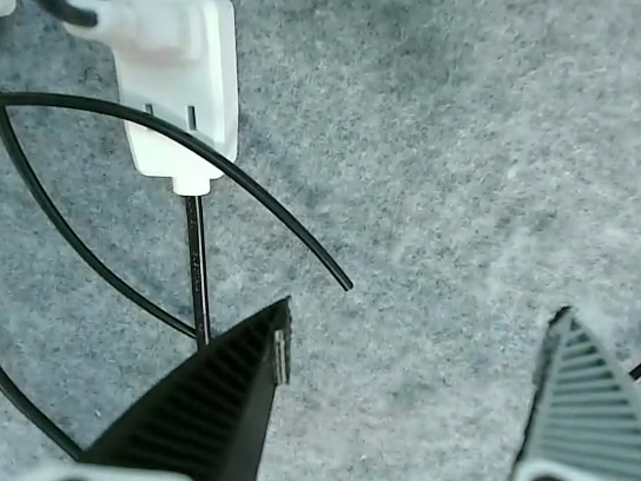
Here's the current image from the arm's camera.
Question: What depth would a depth sensor at the camera report for the spot at <12, 73>? Round it. Answer in a sentence.
Answer: In this image, the depth of the spot at <12, 73> is roughly 0.21 m.

Question: Could you check which is nearer to the camera, the spot at <27, 414> or the spot at <487, 54>? Answer in a sentence.
Answer: Of the two, the spot at <27, 414> and the spot at <487, 54>, the one nearest the camera is the spot at <487, 54>.

Question: distance camera the white outlet socket located at <179, 92>
Round it. Answer in a sentence.
Answer: Looking through the camera, the white outlet socket located at <179, 92> is about 0.19 m away.

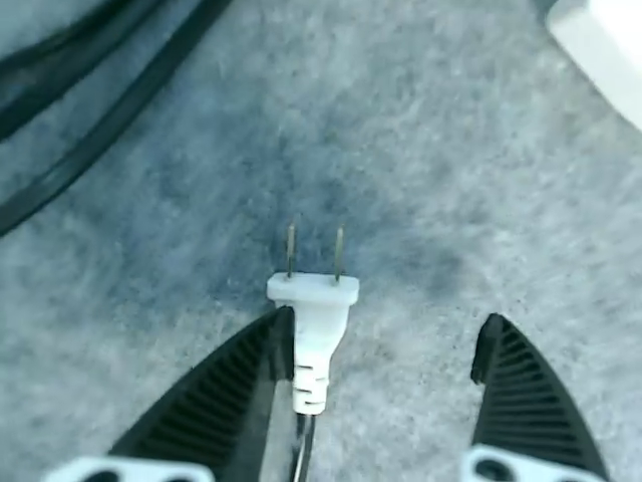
Question: What depth would a depth sensor at the camera report for the spot at <156, 198>? Round it. Answer in a sentence.
Answer: In this image, the depth of the spot at <156, 198> is roughly 0.12 m.

Question: distance camera the plug located at <313, 301>
Round it. Answer in a sentence.
Answer: Looking through the camera, the plug located at <313, 301> is about 0.13 m away.

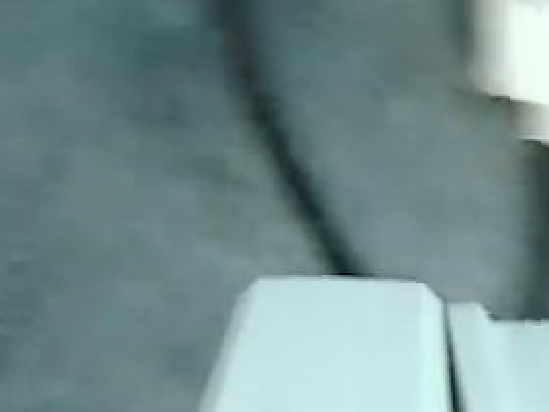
Question: What depth would a depth sensor at the camera report for the spot at <491, 138>? Round it. Answer in a sentence.
Answer: In this image, the depth of the spot at <491, 138> is roughly 0.19 m.

Question: distance camera the spot at <6, 203>
Round it. Answer in a sentence.
Answer: Looking through the camera, the spot at <6, 203> is about 0.24 m away.

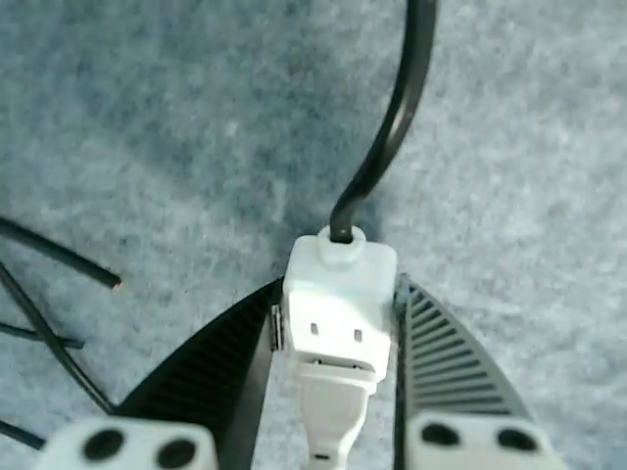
Question: What depth would a depth sensor at the camera report for the spot at <19, 73>? Round it. Answer in a sentence.
Answer: In this image, the depth of the spot at <19, 73> is roughly 0.13 m.

Question: distance camera the spot at <417, 162>
Round it. Answer in a sentence.
Answer: Looking through the camera, the spot at <417, 162> is about 0.14 m away.

